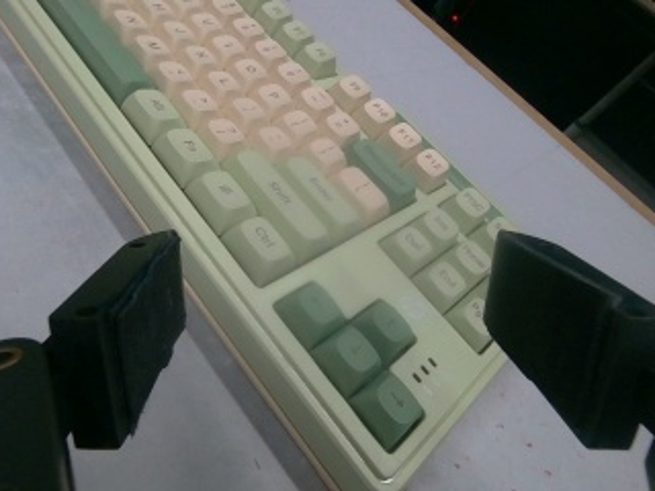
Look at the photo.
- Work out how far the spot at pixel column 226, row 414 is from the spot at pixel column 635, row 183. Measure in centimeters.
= 171.9
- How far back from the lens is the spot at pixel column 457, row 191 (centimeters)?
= 22.4
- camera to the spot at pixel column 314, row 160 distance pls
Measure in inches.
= 7.5
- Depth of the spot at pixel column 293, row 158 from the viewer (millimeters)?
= 183
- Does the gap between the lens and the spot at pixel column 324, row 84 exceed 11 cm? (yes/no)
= yes
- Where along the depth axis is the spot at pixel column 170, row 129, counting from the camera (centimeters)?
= 16.8
